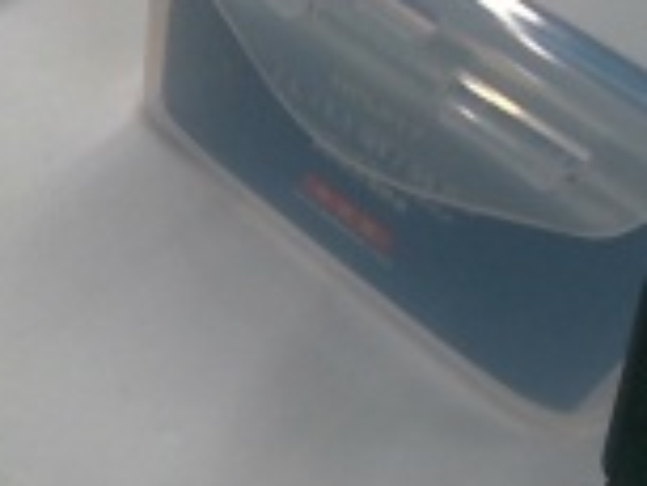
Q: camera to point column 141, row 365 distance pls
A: 0.157 m
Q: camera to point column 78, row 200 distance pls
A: 0.177 m
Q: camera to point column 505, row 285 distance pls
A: 0.157 m
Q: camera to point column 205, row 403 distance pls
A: 0.156 m
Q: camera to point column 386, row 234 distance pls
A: 0.167 m
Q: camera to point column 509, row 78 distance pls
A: 0.127 m
